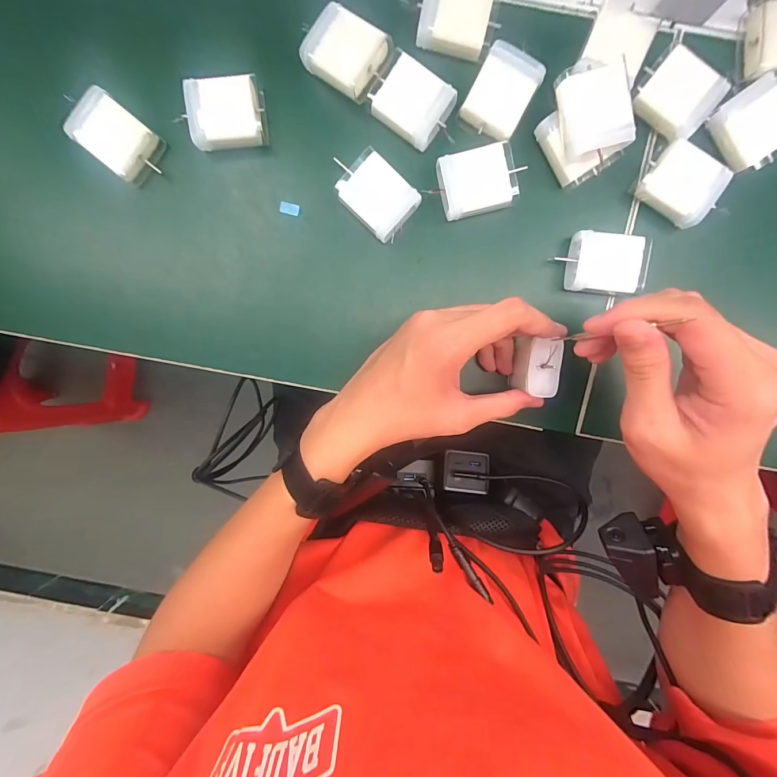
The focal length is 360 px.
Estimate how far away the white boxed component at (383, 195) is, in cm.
26.6
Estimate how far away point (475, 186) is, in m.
0.255
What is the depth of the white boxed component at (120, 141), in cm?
26.2
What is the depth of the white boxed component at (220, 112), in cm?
26.1
